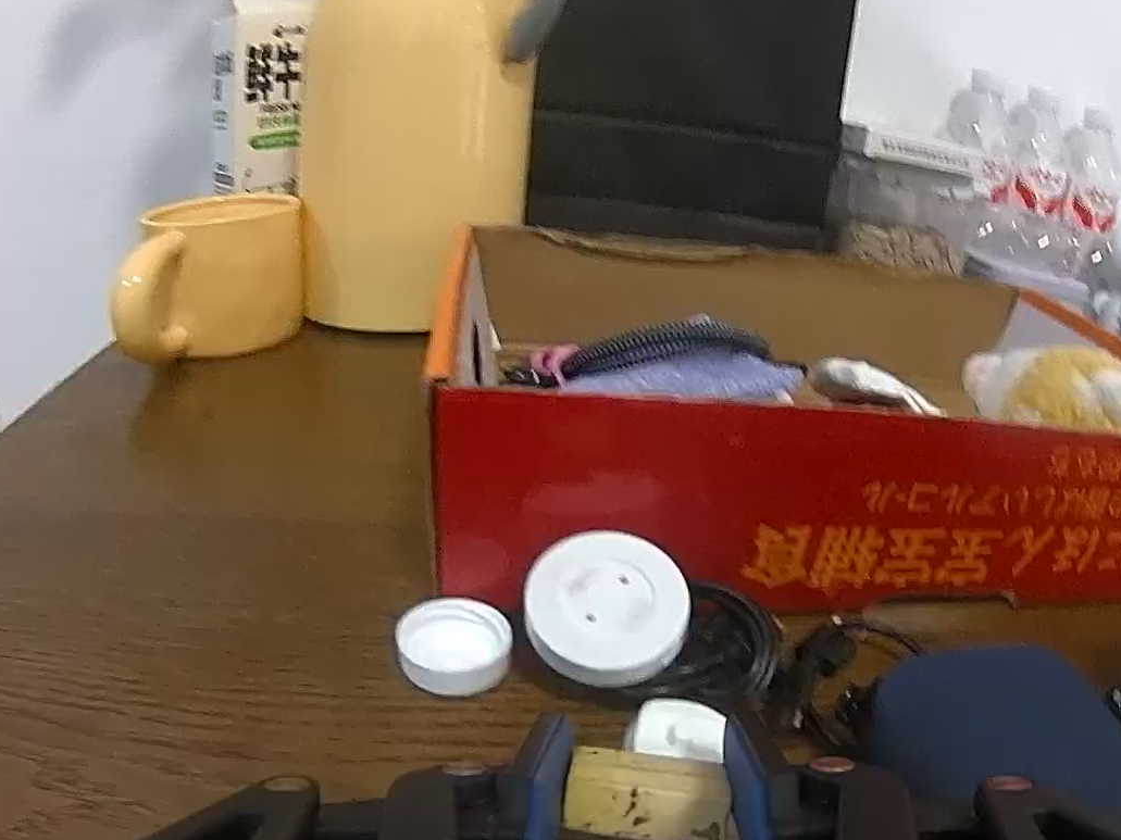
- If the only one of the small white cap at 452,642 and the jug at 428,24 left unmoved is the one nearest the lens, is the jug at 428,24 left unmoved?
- No
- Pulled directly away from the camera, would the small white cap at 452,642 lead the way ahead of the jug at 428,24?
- No
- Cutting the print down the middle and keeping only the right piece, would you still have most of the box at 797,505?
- Yes
